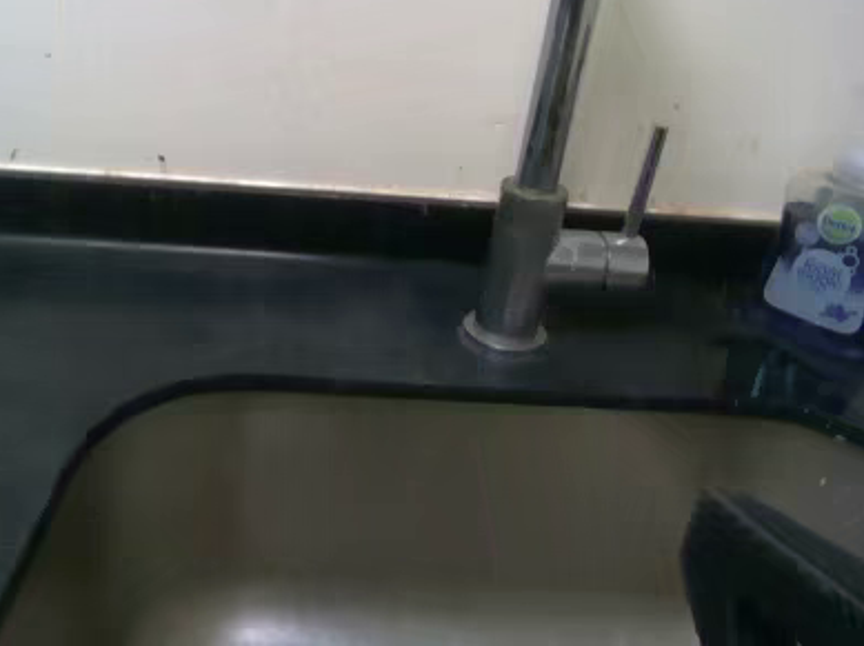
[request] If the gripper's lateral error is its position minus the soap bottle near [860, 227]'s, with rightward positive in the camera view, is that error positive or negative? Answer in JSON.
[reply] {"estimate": "negative"}
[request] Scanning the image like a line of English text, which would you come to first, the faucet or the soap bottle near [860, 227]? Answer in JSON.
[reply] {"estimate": "the faucet"}
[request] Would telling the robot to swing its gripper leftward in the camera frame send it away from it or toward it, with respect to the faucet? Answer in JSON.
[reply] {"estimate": "away from it"}
